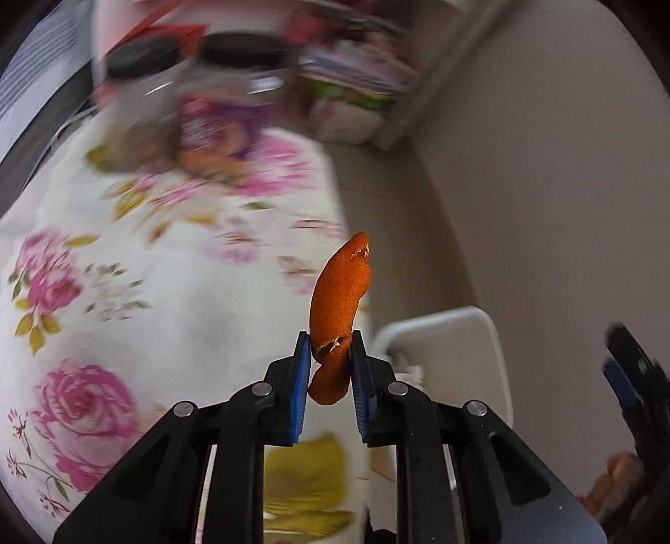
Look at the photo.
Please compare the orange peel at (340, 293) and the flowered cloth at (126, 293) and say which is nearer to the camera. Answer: The orange peel.
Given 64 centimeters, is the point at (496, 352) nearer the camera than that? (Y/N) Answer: Y.
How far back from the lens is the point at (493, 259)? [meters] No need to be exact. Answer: About 0.56 meters.
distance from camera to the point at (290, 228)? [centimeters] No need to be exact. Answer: About 28 centimeters.
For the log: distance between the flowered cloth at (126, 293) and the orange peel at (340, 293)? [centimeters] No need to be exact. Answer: About 21 centimeters.
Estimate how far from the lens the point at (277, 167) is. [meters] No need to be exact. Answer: About 0.31 meters.
